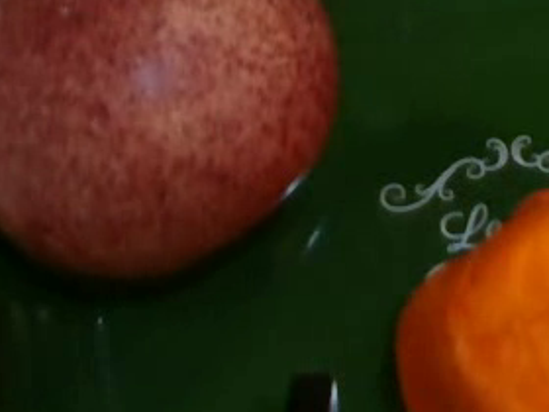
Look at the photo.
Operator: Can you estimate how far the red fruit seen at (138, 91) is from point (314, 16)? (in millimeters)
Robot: 37
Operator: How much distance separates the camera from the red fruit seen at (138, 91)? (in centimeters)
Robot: 18.4
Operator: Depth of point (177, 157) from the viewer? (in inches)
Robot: 7.3
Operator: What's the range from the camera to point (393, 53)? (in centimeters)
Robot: 24.4
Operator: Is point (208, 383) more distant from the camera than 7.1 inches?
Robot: yes
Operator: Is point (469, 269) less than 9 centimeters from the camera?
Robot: no
